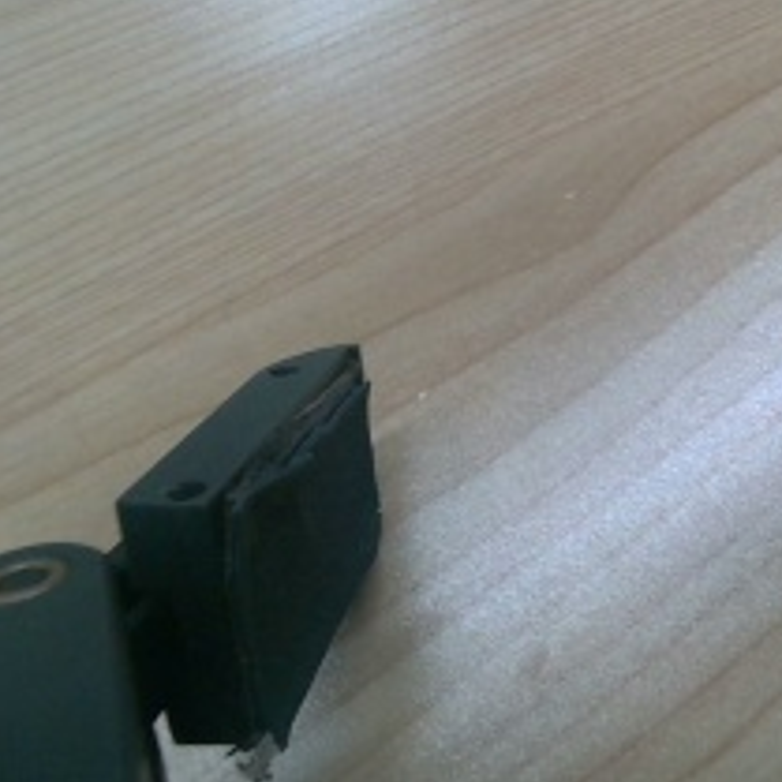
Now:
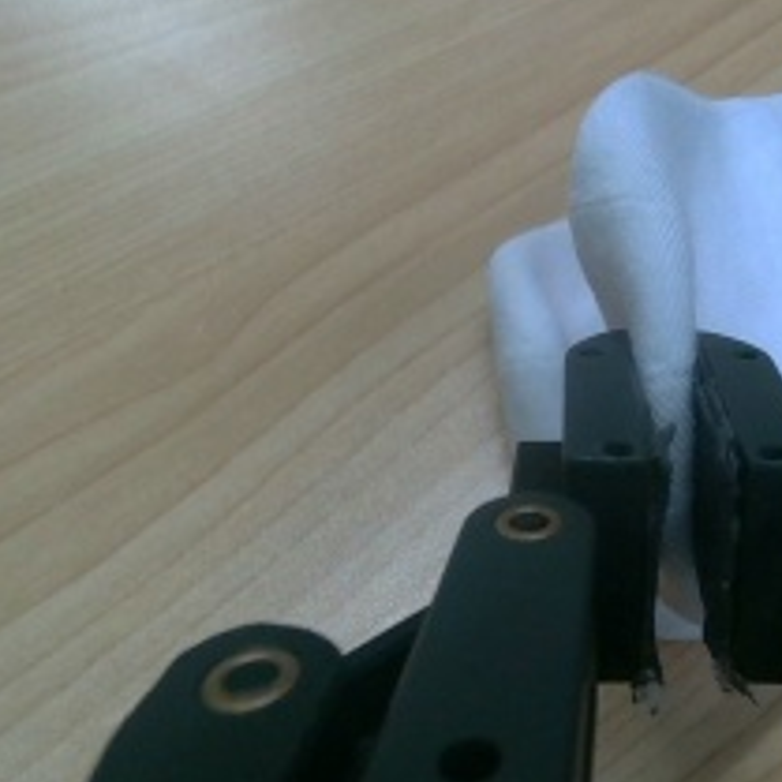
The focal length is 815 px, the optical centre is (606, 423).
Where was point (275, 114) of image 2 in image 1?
out of view
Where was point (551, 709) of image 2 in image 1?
on the gripper
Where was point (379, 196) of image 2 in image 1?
[768, 56]
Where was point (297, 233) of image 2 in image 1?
[674, 93]
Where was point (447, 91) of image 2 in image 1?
out of view
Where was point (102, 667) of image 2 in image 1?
[496, 600]
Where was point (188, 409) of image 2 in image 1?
[569, 291]
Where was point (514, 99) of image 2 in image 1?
out of view
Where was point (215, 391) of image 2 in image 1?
[598, 271]
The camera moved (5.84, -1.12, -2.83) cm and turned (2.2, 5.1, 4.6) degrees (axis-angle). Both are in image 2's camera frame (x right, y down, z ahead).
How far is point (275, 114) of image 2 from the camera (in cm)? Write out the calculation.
Match in image 1: out of view, so can't triangulate
Depth by eye ≈ 18.1 cm
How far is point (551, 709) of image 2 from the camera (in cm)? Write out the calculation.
Match in image 1: it moves with the camera, so can't triangulate
Depth by eye ≈ 5.5 cm
